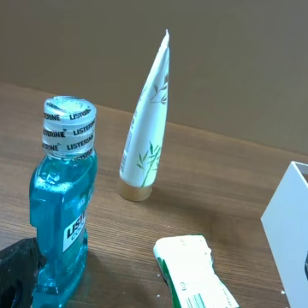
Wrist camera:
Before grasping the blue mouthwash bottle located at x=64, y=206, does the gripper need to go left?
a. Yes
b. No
a
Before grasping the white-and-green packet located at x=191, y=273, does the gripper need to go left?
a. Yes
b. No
b
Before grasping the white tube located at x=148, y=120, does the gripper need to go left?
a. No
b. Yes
b
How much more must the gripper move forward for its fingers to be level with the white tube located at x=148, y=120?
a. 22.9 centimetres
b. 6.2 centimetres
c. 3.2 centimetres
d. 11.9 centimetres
a
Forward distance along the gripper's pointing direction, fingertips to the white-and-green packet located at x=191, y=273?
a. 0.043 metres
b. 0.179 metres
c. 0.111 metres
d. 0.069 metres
c
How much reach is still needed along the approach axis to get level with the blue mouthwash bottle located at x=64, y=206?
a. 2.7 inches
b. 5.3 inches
a
